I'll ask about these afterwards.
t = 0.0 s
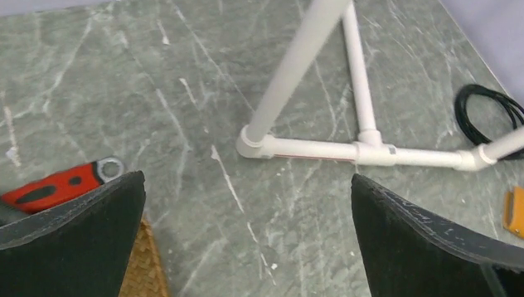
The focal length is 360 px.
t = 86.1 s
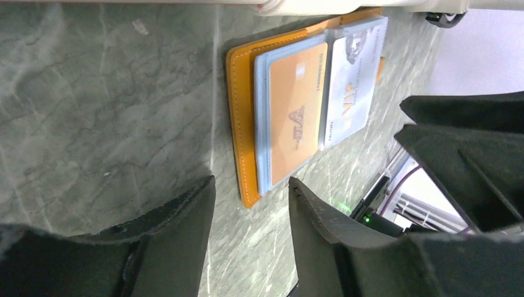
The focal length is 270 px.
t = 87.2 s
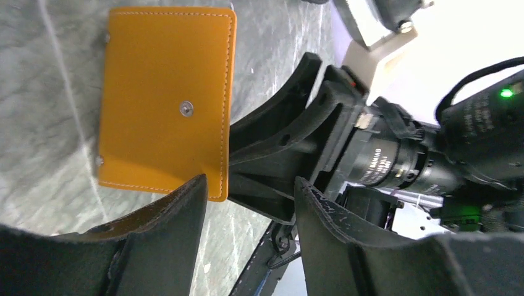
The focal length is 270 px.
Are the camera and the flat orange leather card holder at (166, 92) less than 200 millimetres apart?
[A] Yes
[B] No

A

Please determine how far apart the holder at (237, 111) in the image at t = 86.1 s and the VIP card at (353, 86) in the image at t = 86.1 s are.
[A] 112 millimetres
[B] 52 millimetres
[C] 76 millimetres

A

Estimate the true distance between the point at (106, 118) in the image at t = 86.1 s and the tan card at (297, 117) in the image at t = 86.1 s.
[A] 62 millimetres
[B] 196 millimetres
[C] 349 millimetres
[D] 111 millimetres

D

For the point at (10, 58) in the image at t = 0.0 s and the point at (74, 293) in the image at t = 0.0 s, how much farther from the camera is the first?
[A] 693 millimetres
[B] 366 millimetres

B

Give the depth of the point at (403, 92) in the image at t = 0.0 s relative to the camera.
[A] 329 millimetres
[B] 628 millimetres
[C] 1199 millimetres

B

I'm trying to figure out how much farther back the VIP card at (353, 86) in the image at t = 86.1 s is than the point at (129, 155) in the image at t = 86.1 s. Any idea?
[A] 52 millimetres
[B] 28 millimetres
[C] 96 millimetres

C

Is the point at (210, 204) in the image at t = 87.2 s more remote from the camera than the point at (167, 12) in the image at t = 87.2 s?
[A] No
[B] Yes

B

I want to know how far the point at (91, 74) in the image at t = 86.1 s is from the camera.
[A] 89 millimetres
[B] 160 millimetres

A

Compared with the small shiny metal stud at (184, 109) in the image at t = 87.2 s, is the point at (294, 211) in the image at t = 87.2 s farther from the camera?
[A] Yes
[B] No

A

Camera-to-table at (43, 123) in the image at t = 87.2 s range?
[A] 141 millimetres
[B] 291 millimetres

A

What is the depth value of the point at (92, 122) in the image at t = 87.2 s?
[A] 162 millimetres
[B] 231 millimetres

A

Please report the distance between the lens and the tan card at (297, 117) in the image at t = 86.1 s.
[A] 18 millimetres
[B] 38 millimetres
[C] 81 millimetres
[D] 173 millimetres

D

